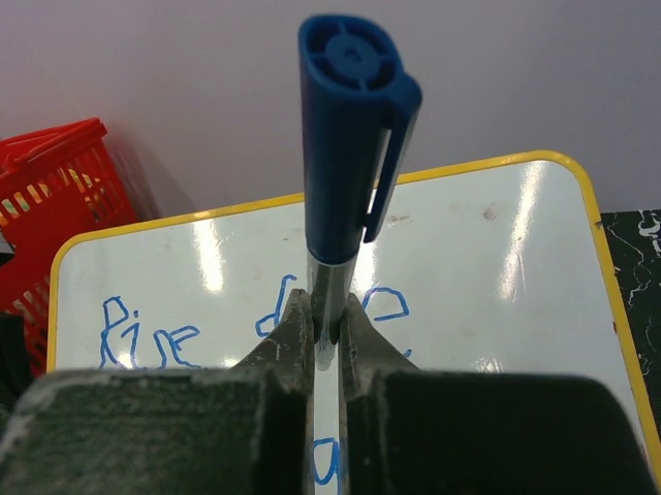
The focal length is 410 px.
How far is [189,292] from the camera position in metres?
0.262

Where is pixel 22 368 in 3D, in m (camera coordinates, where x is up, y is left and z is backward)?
(-0.082, 0.218, -0.279)

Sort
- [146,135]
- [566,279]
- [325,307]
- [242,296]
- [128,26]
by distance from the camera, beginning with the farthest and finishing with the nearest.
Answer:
[146,135]
[128,26]
[242,296]
[566,279]
[325,307]

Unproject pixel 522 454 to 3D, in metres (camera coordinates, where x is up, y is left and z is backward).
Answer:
(-0.016, -0.015, -0.031)

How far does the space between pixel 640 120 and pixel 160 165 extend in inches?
24.91

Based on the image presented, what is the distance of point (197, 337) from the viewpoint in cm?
25.3

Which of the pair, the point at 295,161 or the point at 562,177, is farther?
the point at 295,161

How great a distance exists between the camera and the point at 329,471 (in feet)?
0.719

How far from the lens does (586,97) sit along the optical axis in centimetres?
41.3

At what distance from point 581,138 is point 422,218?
317mm

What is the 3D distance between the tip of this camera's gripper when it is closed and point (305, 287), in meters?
0.097

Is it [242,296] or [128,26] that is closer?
[242,296]

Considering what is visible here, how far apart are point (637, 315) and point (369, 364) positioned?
38.6cm

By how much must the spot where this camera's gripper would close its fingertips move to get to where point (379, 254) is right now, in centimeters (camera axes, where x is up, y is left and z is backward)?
(1.8, -2.8, -9.1)

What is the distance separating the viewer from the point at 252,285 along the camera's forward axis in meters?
0.253

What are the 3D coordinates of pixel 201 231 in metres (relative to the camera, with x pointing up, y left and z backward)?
(0.014, 0.089, -0.270)

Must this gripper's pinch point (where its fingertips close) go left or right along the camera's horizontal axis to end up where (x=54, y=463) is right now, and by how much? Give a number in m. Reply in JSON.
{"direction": "left", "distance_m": 0.020}

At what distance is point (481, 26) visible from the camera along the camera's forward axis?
0.398 meters

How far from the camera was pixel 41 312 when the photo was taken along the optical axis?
1.638 feet

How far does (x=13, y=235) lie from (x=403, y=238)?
46.7 cm

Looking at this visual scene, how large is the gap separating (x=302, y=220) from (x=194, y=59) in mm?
368

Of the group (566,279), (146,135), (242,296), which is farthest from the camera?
(146,135)

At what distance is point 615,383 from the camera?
196 mm

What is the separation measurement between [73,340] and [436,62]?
42.0 centimetres

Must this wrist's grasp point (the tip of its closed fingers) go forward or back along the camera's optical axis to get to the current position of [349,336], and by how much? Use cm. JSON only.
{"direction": "back", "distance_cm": 4.9}

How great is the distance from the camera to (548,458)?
3.1 centimetres

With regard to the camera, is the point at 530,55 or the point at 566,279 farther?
the point at 530,55
